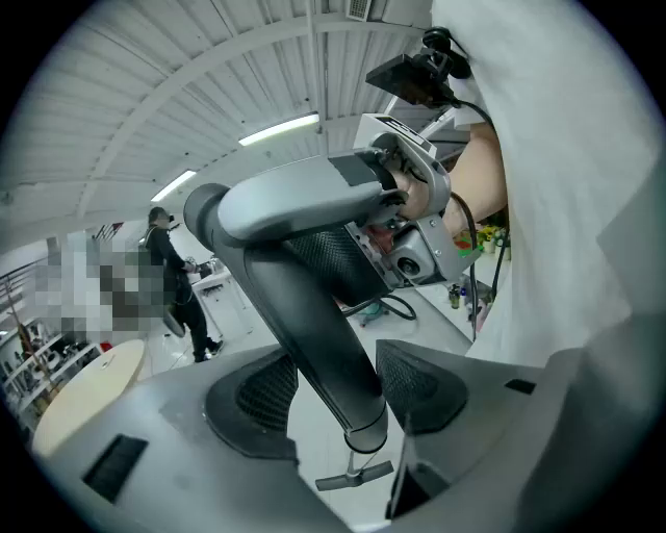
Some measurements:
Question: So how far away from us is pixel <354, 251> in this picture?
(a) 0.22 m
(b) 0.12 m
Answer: (b)

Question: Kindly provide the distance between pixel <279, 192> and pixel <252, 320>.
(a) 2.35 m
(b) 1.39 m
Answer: (a)

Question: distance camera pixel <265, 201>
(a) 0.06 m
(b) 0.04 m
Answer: (a)

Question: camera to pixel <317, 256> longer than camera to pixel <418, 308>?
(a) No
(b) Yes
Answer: (a)

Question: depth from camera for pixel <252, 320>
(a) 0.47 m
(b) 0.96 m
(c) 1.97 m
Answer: (c)

